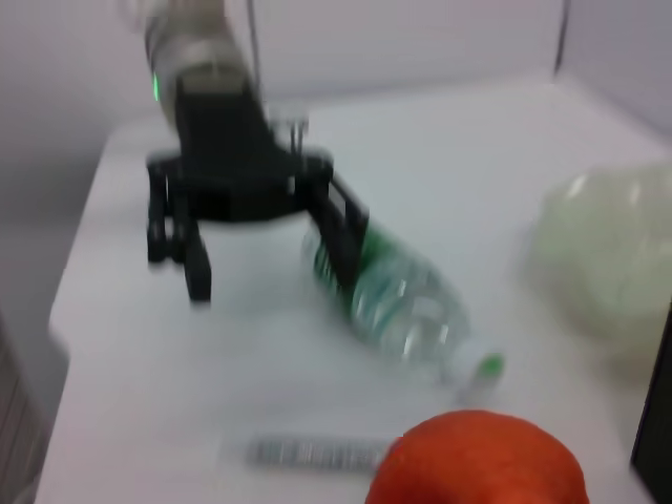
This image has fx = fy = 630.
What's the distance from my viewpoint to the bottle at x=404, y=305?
It's roughly 38.9 cm from the lens.

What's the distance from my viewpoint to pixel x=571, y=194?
It's roughly 49.0 cm from the lens.

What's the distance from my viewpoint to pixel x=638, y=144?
It's roughly 68.8 cm from the lens.

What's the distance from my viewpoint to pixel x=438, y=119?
It's roughly 78.4 cm from the lens.

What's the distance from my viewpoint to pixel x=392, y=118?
It's roughly 79.6 cm from the lens.

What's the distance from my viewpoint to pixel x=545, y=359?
It's roughly 40.9 cm from the lens.

